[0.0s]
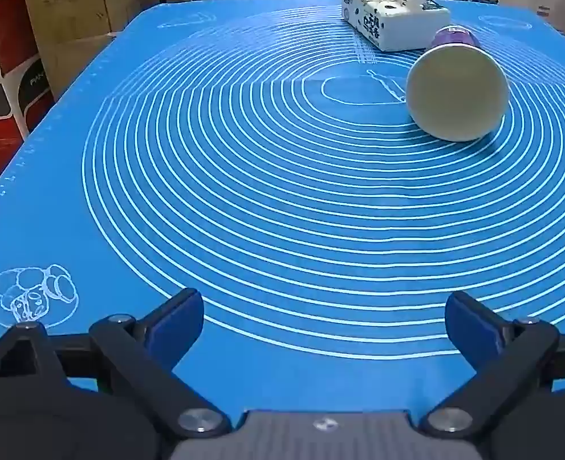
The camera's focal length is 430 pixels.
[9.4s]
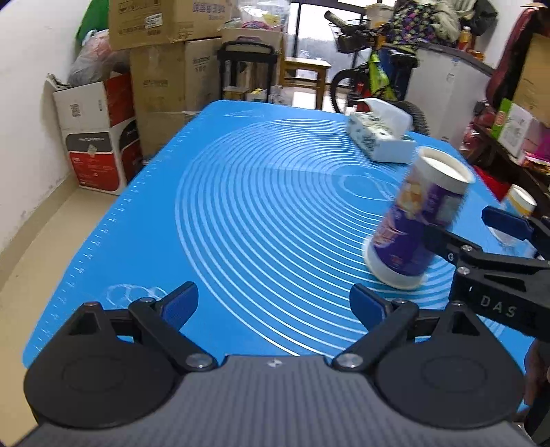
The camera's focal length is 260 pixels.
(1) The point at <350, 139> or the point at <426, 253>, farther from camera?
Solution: The point at <350, 139>.
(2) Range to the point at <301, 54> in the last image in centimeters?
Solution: Roughly 256 cm.
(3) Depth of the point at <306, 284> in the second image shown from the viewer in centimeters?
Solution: Roughly 23 cm.
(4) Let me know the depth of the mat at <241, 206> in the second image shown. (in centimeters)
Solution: Roughly 30 cm.
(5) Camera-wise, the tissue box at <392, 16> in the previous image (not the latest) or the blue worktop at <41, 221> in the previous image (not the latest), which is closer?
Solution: The blue worktop.
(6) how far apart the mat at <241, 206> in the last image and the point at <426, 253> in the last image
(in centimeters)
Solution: Roughly 21 cm.
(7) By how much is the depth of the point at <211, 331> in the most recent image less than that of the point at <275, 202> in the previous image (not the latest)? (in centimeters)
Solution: 9 cm.
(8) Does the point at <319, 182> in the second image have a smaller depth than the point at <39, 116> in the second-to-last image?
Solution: Yes.
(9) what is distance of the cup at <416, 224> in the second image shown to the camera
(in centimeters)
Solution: Roughly 19 cm.
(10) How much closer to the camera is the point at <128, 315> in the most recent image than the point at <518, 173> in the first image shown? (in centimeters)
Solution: 20 cm.
